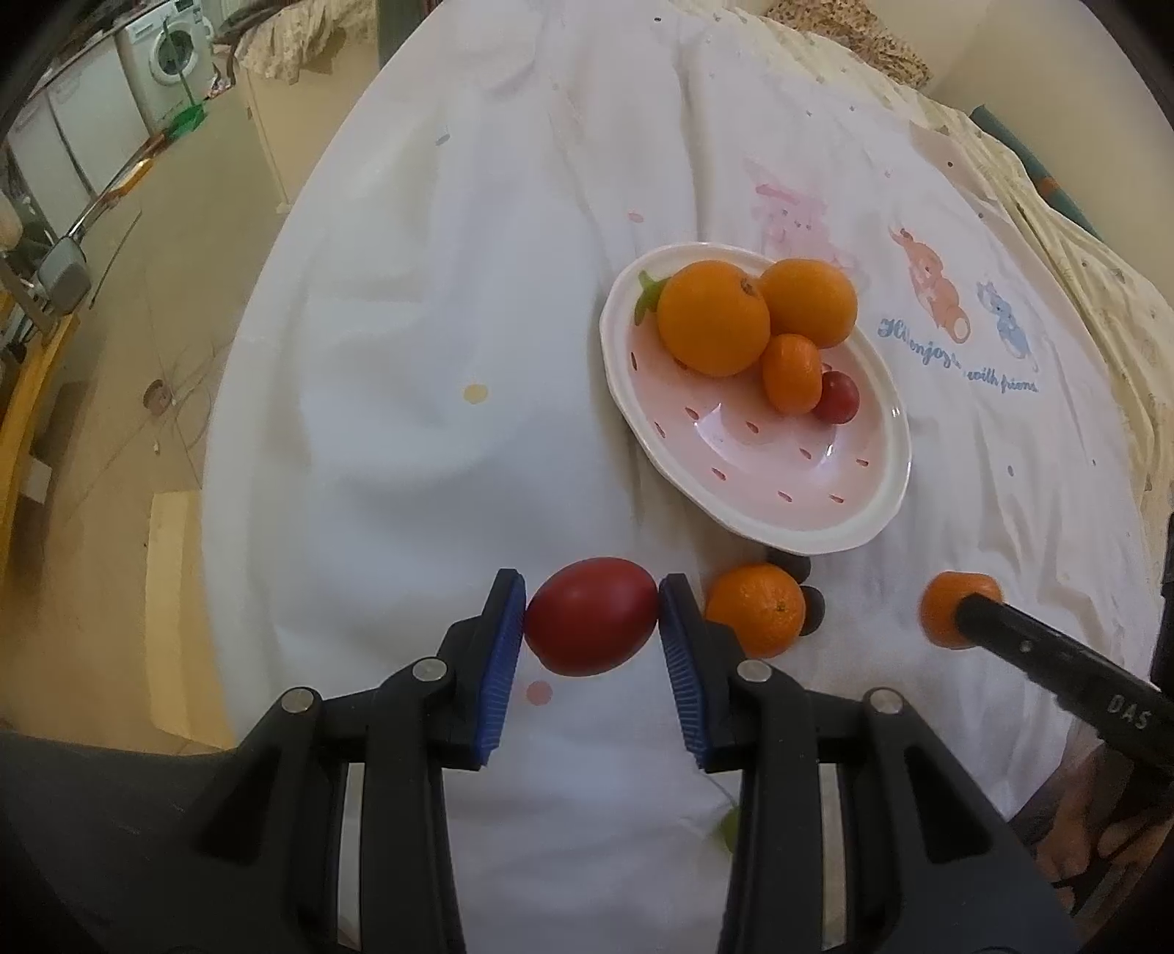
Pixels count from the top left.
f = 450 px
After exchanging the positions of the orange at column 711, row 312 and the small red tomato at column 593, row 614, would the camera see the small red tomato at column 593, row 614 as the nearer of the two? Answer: No.
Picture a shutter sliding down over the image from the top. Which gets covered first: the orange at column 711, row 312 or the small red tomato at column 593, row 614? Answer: The orange.
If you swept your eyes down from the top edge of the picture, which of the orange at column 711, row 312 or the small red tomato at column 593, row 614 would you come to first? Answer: The orange.
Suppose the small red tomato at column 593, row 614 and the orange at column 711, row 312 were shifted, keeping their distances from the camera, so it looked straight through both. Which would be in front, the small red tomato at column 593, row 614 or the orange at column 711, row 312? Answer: The small red tomato.
